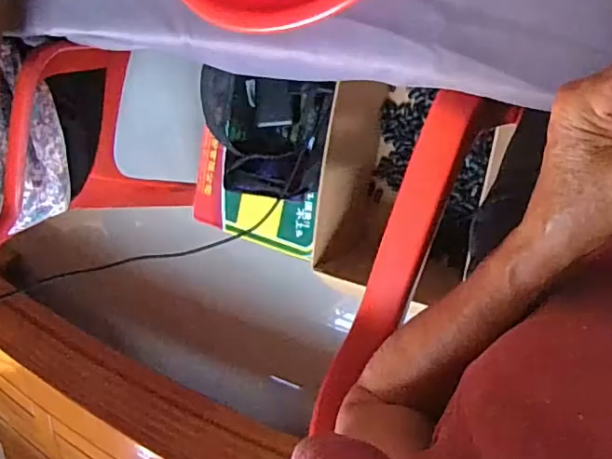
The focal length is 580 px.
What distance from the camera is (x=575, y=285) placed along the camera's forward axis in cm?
26.0

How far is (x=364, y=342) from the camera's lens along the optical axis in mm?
438

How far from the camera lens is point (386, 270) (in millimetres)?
432

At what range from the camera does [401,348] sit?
1.131ft

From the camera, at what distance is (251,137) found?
935mm

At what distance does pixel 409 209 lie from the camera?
0.418 metres

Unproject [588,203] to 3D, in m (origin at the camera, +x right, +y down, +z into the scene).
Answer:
(0.122, -0.012, 0.228)

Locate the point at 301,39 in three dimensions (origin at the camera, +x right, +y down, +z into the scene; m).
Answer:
(-0.010, -0.137, 0.408)

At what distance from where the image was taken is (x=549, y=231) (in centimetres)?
24.5

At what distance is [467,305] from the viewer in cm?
30.0

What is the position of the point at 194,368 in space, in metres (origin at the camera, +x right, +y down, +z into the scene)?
(-0.274, 0.305, 1.285)

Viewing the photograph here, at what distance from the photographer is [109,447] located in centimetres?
97.1
